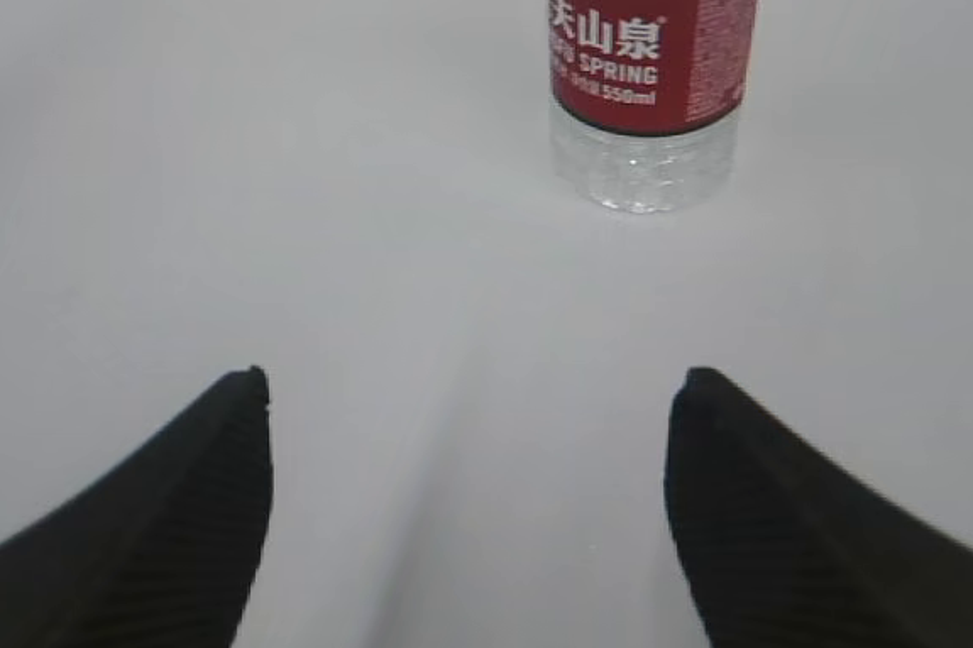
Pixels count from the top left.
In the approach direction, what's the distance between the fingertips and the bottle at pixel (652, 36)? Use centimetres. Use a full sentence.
Ignoring sideways offset, the bottle at pixel (652, 36) is ahead of the fingertips along the gripper's pointing direction by 13 cm.
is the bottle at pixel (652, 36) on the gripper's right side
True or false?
True.
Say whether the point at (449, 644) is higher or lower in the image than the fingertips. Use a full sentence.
The point at (449, 644) is lower in the image.
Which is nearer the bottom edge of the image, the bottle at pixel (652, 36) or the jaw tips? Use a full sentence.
The jaw tips are nearer the bottom of the image than the bottle at pixel (652, 36).
